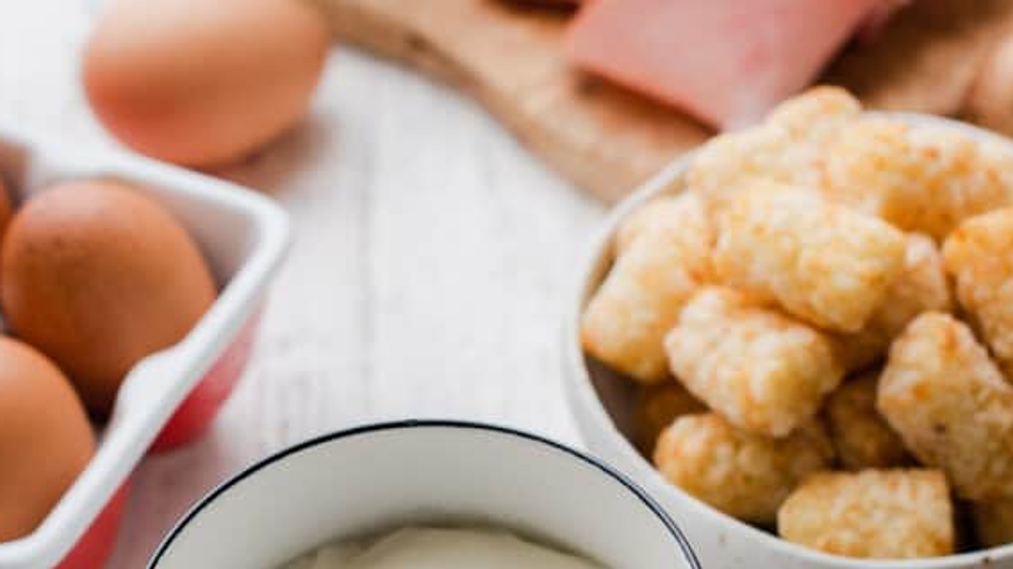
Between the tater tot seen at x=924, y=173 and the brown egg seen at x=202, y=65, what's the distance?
19.9 cm.
